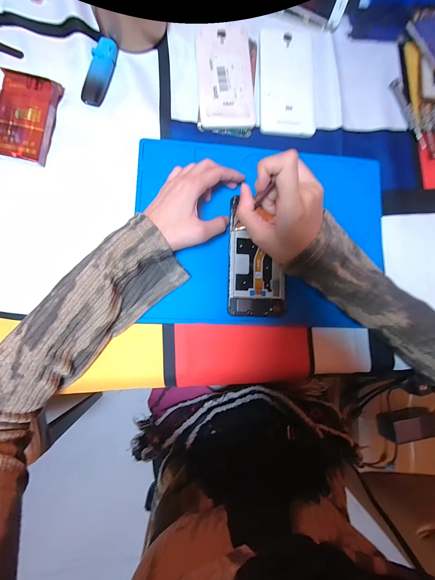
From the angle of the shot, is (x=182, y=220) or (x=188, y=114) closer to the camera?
(x=182, y=220)

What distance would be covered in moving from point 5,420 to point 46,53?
42.3 cm

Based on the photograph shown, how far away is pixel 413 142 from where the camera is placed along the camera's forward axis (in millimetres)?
347

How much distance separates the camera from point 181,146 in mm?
309

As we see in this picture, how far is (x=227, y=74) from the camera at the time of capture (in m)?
0.31

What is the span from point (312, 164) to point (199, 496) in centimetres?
45.4

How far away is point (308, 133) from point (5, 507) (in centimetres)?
48.5

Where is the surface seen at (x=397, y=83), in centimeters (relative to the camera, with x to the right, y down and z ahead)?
(25.5, -29.3, 34.3)

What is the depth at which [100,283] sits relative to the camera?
234 mm

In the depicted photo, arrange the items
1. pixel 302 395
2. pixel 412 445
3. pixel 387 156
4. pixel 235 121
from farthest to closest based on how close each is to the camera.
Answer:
pixel 412 445, pixel 302 395, pixel 387 156, pixel 235 121

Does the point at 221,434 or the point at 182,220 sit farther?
the point at 221,434

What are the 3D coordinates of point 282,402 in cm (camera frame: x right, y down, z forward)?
(10.5, 18.1, 39.1)

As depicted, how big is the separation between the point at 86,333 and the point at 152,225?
5.13 inches

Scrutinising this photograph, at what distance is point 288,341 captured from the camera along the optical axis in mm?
304

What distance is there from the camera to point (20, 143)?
27.5 cm

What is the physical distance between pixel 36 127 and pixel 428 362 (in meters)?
0.51

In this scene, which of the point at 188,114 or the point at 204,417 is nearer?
the point at 188,114

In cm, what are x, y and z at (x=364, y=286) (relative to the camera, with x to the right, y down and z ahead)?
(15.3, -0.4, 25.2)

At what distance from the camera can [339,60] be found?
34.3 cm

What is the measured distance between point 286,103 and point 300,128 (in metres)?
0.04

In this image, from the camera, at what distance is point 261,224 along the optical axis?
0.24 meters

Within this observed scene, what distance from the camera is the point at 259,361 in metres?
0.30

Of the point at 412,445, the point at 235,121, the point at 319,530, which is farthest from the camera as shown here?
the point at 412,445
